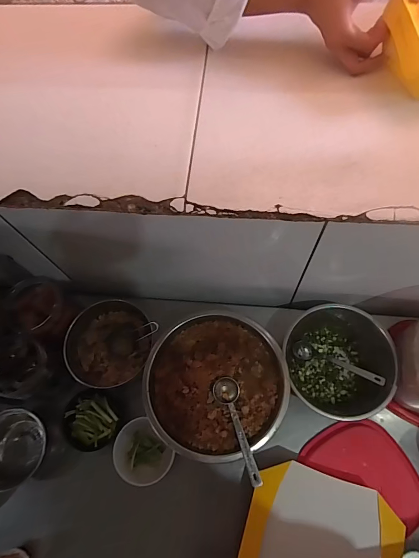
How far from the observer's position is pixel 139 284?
0.638 metres

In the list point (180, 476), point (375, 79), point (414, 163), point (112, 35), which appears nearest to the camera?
point (414, 163)

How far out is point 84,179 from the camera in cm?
43.9

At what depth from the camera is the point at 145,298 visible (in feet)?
2.166

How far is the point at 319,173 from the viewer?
409 millimetres

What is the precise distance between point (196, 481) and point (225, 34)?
747 mm

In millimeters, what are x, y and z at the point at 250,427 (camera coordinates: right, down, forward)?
(59, 215, 498)

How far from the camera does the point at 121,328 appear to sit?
2.022ft

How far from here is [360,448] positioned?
53.8 cm

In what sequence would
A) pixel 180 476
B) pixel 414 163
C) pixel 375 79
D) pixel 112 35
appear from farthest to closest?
1. pixel 180 476
2. pixel 112 35
3. pixel 375 79
4. pixel 414 163

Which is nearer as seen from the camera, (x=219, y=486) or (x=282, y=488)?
(x=282, y=488)

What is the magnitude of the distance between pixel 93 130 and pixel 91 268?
21.5 cm

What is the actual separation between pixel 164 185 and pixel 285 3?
29.1 centimetres

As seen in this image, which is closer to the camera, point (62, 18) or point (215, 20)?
point (215, 20)

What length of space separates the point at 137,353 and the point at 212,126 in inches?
14.59

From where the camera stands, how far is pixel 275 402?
1.683 ft

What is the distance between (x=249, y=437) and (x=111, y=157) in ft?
1.410

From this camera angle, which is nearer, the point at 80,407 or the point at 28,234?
the point at 28,234

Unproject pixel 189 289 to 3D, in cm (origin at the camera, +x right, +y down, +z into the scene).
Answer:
(-3.8, 2.0, 66.4)

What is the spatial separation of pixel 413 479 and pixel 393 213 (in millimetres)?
418

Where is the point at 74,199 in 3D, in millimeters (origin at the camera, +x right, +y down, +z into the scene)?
(-161, -95, 417)

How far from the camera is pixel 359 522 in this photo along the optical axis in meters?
0.470

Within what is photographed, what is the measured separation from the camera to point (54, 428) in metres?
0.621
